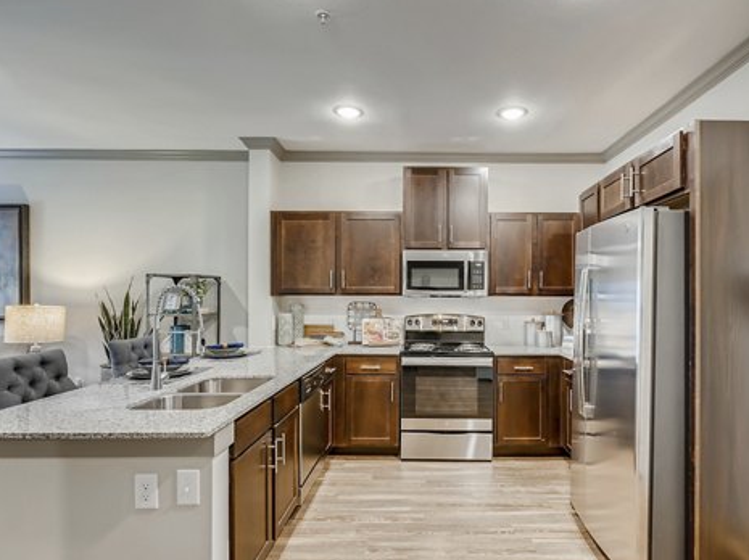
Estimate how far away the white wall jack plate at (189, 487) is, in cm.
172.7
